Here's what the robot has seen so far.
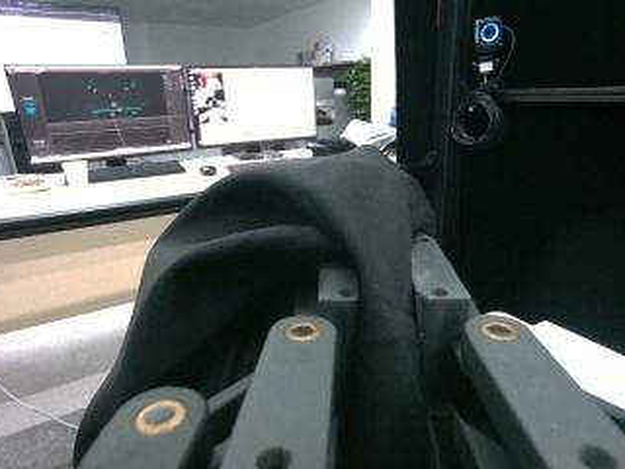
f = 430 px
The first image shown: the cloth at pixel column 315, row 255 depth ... 9.7 centimeters
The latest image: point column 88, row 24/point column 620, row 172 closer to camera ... point column 620, row 172
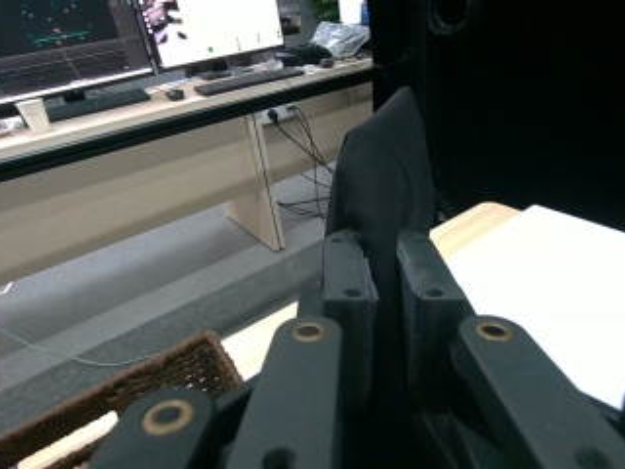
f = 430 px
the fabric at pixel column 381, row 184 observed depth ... 12.3 centimeters
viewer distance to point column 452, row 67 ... 137.4 centimeters
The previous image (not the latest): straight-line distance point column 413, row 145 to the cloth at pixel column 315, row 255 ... 142.3 centimeters
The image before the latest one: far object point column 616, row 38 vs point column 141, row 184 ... point column 141, row 184
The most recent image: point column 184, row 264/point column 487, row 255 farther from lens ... point column 184, row 264
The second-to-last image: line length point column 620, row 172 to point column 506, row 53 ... 47.1 centimeters
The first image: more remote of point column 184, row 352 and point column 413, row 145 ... point column 413, row 145
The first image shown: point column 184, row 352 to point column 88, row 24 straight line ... 460.7 centimeters
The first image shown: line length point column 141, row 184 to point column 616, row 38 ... 147.4 centimeters
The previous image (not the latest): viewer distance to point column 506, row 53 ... 121.9 centimeters
